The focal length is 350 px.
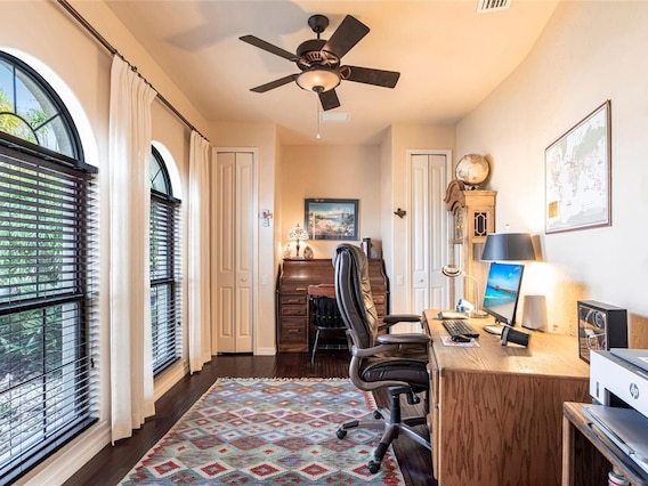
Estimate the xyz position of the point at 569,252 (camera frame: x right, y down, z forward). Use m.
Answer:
(1.52, 0.06, 2.10)

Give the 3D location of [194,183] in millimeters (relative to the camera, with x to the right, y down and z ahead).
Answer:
(-1363, -633, 3743)

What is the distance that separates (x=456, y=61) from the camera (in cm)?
285

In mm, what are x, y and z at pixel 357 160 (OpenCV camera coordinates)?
(512, -1245, 5235)

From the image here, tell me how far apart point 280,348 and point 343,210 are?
7.04 feet

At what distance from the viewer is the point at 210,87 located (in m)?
3.40

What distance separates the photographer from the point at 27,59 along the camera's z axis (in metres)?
1.82

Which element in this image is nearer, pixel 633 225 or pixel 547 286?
pixel 633 225

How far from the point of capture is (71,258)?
2157 mm

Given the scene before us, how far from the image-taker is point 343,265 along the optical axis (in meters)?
2.10

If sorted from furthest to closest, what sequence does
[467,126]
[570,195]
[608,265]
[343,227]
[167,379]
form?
[343,227], [467,126], [167,379], [570,195], [608,265]

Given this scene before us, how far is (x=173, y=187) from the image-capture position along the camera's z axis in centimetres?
362

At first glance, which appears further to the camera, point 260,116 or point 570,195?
point 260,116

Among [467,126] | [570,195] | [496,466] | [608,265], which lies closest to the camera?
[496,466]

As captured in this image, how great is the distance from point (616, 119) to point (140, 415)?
135 inches

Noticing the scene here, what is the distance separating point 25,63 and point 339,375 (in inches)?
131

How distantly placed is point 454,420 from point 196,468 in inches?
60.2

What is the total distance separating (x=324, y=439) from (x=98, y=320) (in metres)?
1.66

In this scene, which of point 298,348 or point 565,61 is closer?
point 565,61

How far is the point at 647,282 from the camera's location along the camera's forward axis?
1.46 meters

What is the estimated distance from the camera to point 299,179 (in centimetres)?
525

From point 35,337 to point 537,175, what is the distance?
130 inches

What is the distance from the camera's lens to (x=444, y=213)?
14.3 ft
